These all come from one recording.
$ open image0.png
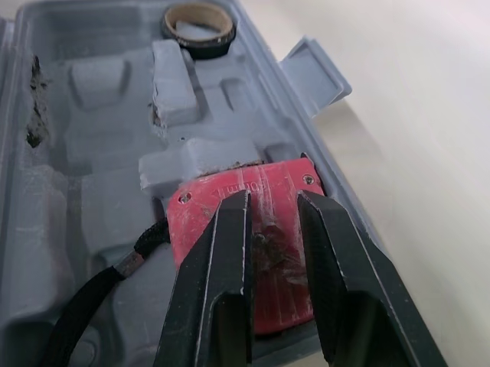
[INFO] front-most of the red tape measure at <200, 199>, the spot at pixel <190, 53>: The red tape measure at <200, 199>
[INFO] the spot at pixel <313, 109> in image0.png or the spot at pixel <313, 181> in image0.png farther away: The spot at pixel <313, 109> in image0.png
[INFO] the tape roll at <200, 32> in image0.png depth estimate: 6.3in
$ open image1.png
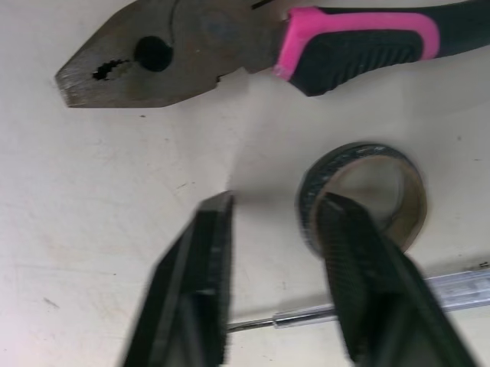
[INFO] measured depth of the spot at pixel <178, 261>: 2.6in
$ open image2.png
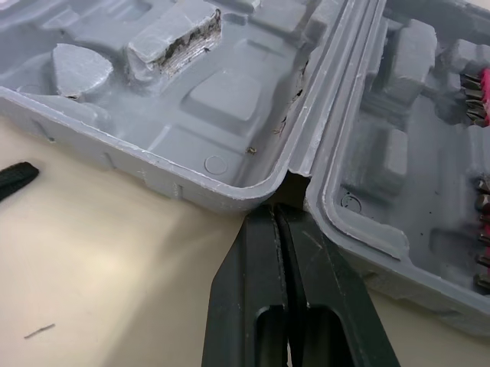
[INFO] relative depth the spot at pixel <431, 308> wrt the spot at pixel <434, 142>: -1.7in
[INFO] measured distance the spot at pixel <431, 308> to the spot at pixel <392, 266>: 0.9in
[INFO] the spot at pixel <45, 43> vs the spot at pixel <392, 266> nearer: The spot at pixel <392, 266>
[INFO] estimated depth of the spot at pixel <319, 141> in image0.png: 4.6in
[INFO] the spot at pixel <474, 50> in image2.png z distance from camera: 6.1in
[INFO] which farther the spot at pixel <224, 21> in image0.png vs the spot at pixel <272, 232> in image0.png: The spot at pixel <224, 21> in image0.png
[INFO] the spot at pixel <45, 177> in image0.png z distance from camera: 4.0in
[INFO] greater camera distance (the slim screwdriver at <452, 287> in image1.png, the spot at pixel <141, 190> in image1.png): The slim screwdriver at <452, 287> in image1.png
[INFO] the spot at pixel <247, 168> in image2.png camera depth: 4.1in
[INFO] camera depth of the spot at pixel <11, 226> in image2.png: 3.4in
